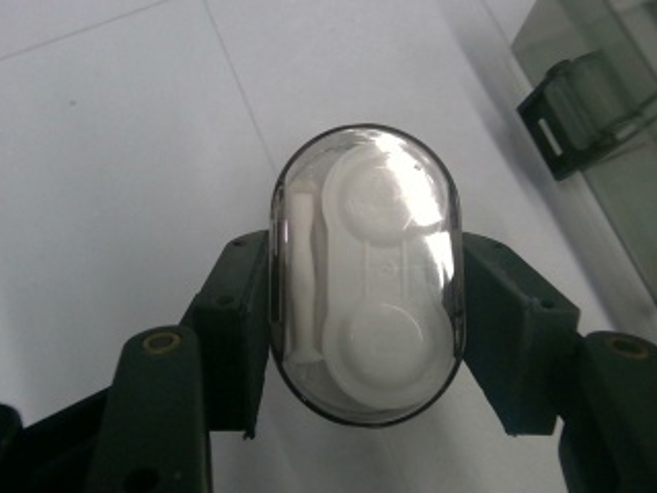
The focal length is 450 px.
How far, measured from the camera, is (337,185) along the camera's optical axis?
8.0 centimetres

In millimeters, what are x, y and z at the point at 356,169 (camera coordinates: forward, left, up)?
(80, -5, 14)

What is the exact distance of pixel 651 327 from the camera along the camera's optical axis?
132mm

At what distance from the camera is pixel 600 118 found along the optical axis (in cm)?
11.3

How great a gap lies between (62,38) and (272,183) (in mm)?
94

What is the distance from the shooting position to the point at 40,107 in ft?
0.492

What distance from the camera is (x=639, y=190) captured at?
0.118 m

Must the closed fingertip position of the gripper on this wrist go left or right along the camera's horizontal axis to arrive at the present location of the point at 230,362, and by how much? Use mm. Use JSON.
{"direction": "left", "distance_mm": 23}

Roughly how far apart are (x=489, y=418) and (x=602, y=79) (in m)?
0.095

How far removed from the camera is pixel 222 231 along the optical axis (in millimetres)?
140

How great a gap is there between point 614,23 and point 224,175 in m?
0.113

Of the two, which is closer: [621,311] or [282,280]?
[282,280]

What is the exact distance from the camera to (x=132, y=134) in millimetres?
148

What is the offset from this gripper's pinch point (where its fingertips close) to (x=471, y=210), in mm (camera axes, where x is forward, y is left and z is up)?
(29, -38, 18)

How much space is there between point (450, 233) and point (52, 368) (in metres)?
0.122

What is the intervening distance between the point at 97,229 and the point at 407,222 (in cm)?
10.6

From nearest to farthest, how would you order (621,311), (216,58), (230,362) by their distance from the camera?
(230,362) → (621,311) → (216,58)

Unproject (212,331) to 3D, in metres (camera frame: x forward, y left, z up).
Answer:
(0.069, 0.018, -0.013)

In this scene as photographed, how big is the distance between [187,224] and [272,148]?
0.120 ft

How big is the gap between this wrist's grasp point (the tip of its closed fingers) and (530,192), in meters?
0.069

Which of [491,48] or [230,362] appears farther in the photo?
[491,48]

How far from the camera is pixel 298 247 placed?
8.0 cm

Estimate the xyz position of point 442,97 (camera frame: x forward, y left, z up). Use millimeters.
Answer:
(150, -38, 50)

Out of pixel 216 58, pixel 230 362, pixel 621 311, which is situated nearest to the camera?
pixel 230 362

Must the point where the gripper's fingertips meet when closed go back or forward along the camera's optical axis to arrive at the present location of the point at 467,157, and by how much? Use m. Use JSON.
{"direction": "forward", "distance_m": 0.033}

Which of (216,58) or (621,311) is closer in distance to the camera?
(621,311)

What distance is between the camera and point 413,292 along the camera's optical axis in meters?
0.079
